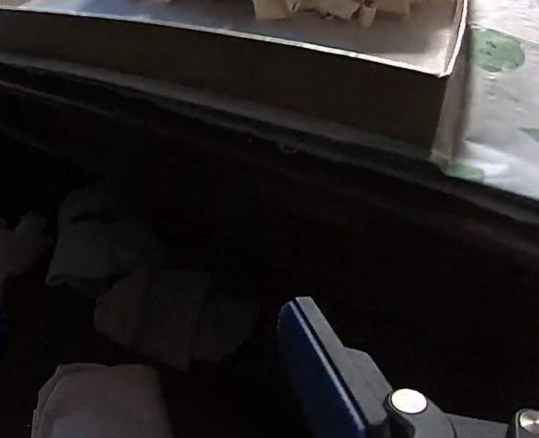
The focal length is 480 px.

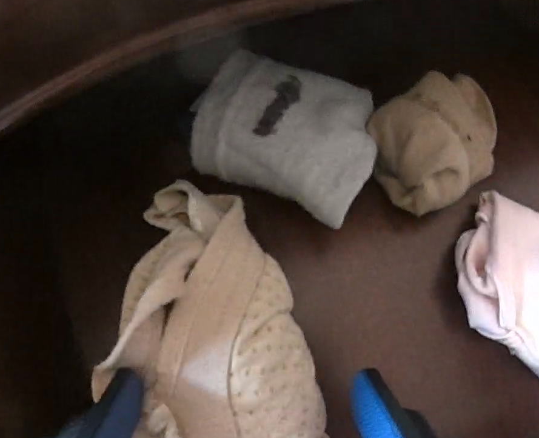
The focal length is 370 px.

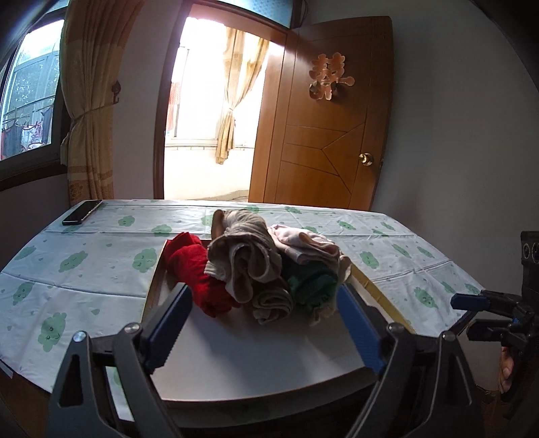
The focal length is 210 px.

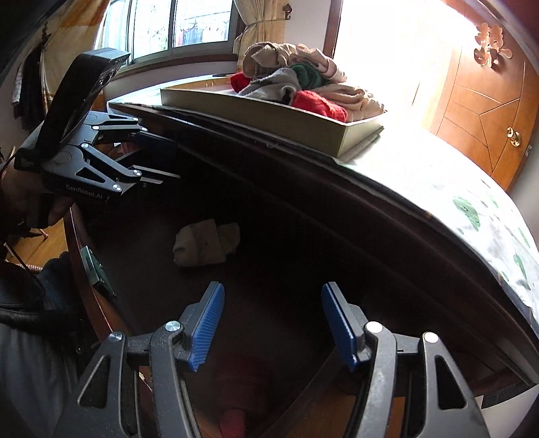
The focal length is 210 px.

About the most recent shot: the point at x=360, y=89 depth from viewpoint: 21.5cm
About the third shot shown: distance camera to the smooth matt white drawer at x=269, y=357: 18.5cm
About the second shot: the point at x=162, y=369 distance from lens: 9.5cm
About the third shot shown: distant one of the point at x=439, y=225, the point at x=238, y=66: the point at x=238, y=66
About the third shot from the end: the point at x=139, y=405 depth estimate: 9.4cm
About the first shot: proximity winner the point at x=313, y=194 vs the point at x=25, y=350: the point at x=313, y=194
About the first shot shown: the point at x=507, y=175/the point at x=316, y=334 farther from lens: the point at x=507, y=175
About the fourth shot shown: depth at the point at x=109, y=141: 14.6cm
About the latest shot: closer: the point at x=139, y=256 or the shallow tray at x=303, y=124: the shallow tray at x=303, y=124
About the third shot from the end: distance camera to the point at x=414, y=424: 8.1cm
